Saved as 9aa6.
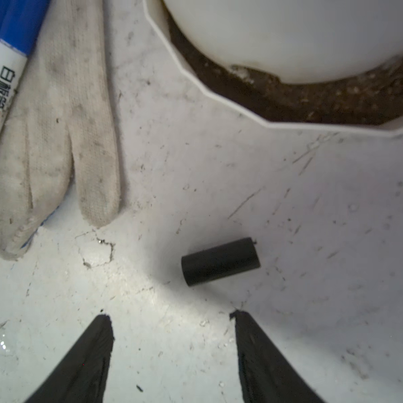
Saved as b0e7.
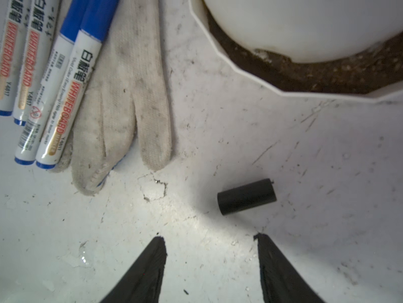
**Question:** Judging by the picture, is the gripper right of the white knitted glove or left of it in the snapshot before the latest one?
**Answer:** Right.

